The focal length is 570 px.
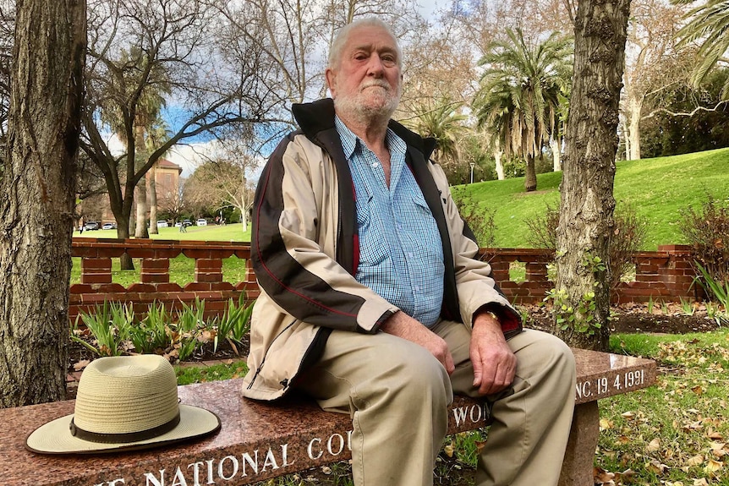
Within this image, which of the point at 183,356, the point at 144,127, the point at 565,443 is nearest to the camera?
the point at 565,443

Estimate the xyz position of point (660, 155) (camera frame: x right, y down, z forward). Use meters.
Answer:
(20.74, -6.15, 40.19)

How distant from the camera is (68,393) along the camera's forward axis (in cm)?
402

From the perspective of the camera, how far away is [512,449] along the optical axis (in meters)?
2.13

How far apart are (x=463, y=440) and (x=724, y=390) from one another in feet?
7.80

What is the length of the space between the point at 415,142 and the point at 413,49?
14.3 metres

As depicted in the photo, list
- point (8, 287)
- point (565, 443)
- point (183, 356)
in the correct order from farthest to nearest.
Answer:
point (183, 356)
point (8, 287)
point (565, 443)

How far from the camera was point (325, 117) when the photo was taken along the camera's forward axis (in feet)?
8.18

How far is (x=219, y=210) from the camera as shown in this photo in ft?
220

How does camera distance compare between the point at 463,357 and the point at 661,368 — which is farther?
the point at 661,368

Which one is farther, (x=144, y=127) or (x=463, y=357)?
(x=144, y=127)

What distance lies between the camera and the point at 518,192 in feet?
92.3

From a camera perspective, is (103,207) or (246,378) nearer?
(246,378)

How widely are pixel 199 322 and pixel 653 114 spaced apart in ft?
115

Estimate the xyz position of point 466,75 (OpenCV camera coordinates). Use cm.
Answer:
(420, -690, 2366)

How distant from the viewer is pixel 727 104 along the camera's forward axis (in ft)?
108

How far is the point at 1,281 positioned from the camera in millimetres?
2877

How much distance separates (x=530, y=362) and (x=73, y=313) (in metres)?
4.88

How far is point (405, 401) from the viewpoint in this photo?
175cm

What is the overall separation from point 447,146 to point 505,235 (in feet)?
31.0

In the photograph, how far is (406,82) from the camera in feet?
57.2

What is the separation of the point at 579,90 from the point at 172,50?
46.9 ft

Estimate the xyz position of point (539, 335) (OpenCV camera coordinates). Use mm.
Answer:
(698, 370, 2283)
